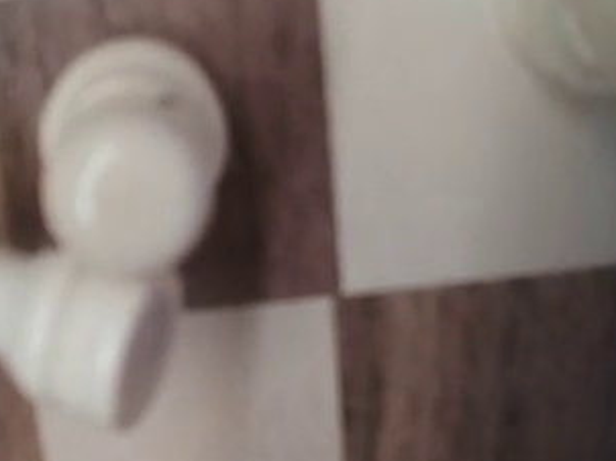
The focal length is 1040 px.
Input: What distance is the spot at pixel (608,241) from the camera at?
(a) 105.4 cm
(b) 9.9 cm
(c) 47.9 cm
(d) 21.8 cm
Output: (b)
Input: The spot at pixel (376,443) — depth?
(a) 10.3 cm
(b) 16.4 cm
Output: (a)
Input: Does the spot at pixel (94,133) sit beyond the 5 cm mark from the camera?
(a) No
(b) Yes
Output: (b)
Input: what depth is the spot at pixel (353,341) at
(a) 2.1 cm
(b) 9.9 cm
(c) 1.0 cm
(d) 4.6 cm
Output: (b)
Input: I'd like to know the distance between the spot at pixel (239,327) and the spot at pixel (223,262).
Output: 0.7 cm
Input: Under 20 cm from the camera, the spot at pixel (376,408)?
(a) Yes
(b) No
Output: (a)
